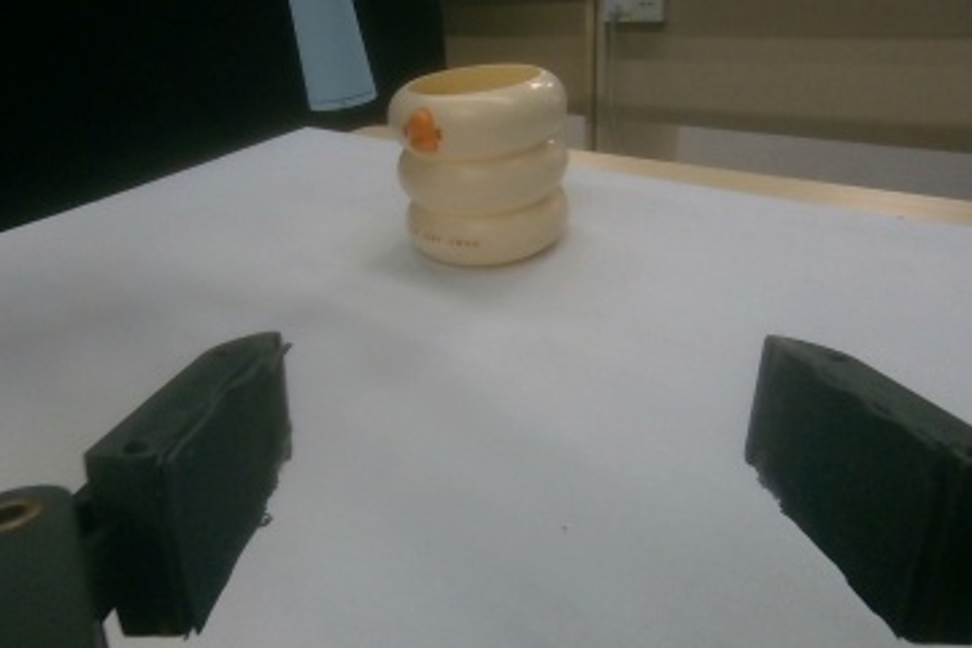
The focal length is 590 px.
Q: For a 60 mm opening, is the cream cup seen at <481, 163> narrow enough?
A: nope
